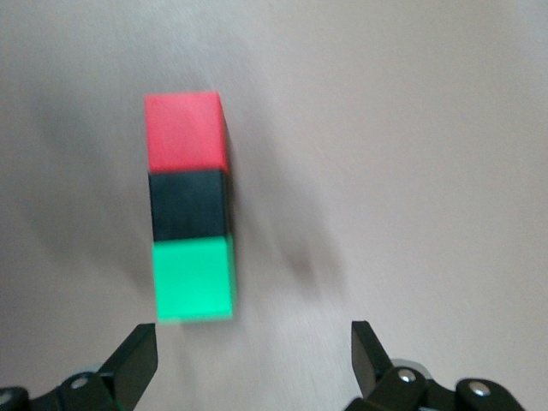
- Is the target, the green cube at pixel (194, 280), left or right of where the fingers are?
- Left
